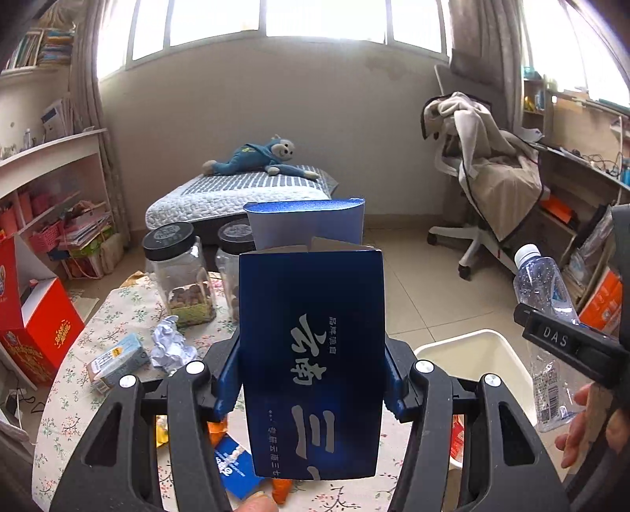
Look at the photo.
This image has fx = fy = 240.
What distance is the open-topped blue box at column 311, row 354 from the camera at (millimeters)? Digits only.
88
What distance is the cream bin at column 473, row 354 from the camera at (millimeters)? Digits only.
366
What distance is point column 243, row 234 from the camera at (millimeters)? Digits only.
348
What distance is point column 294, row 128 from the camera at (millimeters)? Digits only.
1038
